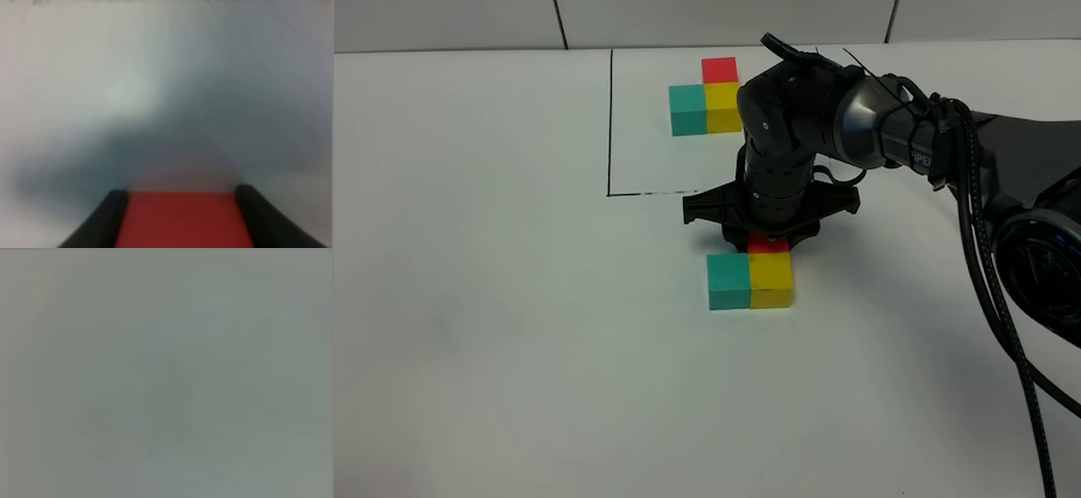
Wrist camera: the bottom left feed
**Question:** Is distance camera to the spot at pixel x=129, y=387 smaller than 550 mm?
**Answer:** Yes

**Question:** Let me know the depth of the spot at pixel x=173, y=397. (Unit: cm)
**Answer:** 29 cm, roughly.

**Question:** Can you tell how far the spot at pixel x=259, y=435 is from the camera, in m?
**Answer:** 0.27 m from the camera.

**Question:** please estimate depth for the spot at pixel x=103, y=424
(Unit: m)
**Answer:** Somewhere near 0.28 m.

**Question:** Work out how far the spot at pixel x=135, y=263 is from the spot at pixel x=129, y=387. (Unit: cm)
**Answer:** That's roughly 10 cm.

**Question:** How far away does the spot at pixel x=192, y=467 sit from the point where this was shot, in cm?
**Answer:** Estimated at 27 cm.

